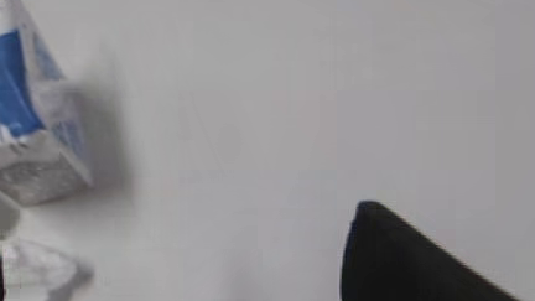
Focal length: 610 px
How far must the fingertips go to be at the milk at pixel 6,95? Roughly is fine. Don't use digits.
Twelve centimetres.
